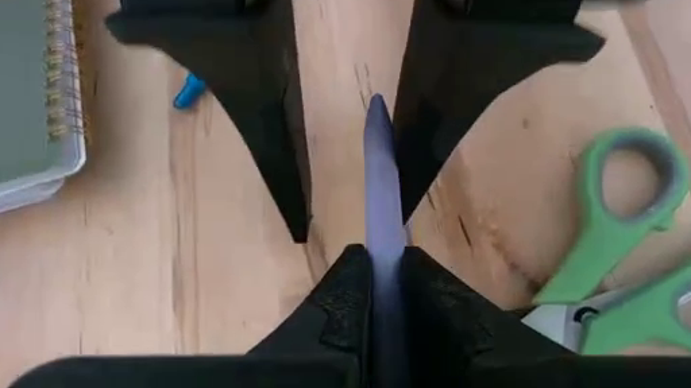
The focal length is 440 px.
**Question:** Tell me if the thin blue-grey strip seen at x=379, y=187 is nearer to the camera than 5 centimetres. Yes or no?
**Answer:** No.

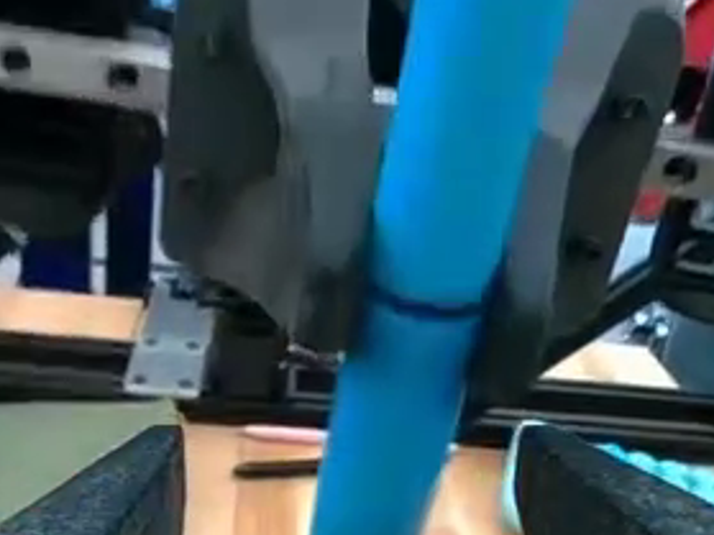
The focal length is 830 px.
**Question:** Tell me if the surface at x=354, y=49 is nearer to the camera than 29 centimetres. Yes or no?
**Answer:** Yes.

